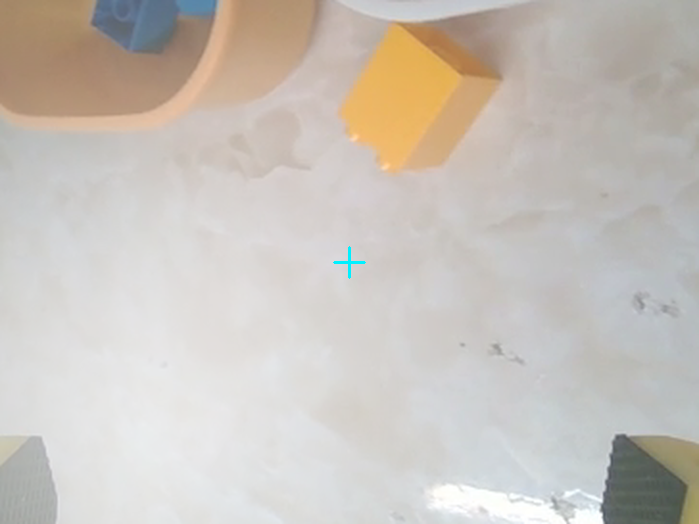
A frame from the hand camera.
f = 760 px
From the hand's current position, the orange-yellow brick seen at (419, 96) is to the right.
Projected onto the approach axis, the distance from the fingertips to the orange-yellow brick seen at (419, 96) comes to 162 mm.
